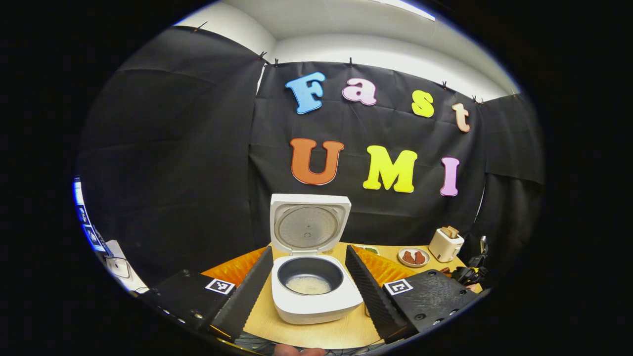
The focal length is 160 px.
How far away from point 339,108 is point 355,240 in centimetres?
93.5

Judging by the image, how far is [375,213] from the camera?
89.6 cm

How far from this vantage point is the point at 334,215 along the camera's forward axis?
0.45 meters

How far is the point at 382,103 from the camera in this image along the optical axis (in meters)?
0.80

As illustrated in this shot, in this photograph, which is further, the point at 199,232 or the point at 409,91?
the point at 409,91

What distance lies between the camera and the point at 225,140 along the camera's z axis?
28.32 inches

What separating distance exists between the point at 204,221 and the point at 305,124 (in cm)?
84.4

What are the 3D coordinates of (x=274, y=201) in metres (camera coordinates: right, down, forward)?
(-0.102, 0.059, 0.381)

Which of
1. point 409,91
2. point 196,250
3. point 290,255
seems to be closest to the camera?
point 290,255

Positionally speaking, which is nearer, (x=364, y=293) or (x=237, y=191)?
(x=364, y=293)

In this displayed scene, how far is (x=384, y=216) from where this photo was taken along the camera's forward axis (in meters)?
0.89

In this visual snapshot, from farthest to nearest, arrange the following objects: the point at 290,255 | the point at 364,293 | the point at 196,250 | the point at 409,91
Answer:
the point at 409,91
the point at 196,250
the point at 290,255
the point at 364,293

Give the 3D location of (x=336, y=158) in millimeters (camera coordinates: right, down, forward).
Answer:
(122, -145, 895)

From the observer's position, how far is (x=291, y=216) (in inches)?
16.52

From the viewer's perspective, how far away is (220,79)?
1.790ft

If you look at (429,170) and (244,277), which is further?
(429,170)

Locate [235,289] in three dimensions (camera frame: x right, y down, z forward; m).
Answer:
(-0.047, 0.073, 0.062)

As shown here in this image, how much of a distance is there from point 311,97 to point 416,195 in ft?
3.12

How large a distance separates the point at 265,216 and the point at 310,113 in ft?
2.59

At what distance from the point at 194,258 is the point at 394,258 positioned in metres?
1.06

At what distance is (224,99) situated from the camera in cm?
63.0

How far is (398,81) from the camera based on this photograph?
2.396ft

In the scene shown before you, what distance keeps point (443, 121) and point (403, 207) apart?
0.71 m
